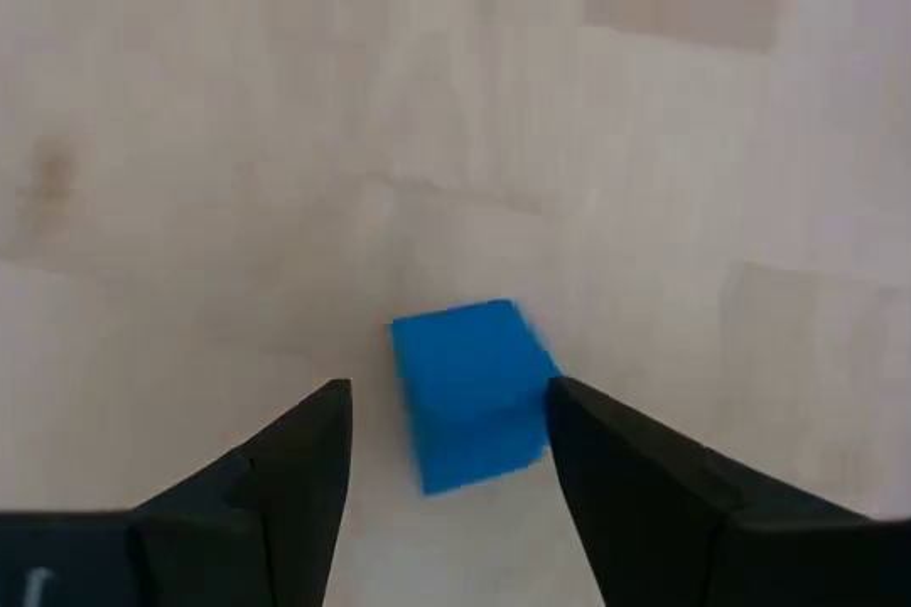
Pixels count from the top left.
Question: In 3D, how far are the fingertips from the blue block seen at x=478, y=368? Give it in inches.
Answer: My estimate: 0.4 inches.

